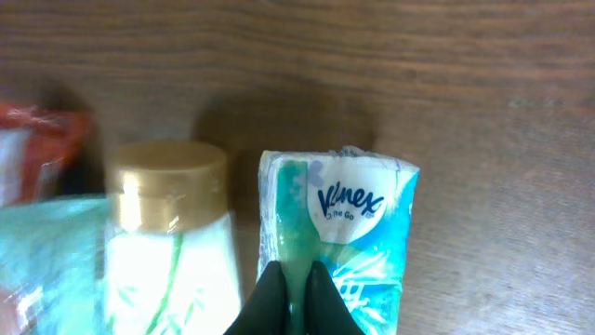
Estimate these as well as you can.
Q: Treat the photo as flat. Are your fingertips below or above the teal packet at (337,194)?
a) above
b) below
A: b
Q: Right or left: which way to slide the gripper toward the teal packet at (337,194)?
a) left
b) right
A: b
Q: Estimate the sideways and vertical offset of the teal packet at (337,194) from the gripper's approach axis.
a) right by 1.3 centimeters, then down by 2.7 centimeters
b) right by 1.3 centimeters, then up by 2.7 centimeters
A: b
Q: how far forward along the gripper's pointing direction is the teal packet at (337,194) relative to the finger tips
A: 0.5 centimeters.
